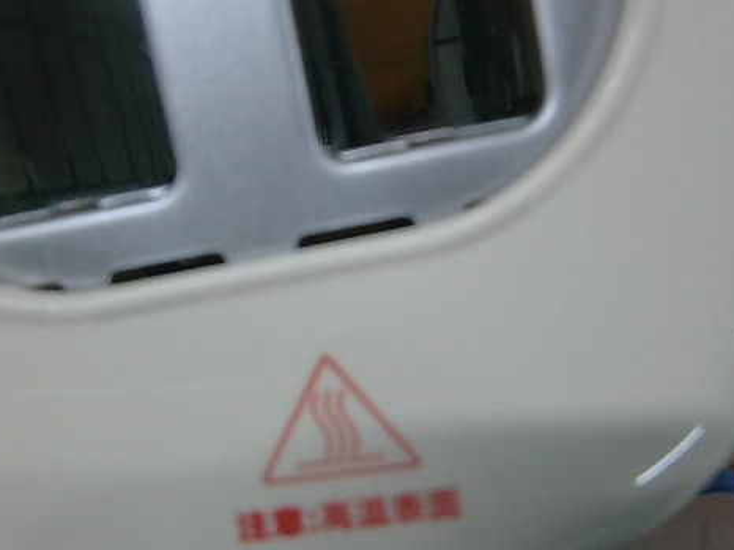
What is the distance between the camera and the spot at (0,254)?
8.7 cm.
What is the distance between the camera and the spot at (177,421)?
8.5 cm.
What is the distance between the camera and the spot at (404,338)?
8.3 cm.
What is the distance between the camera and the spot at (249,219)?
8.5 cm.
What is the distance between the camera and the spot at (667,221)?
7.9 cm.
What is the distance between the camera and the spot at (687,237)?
8.0 cm.
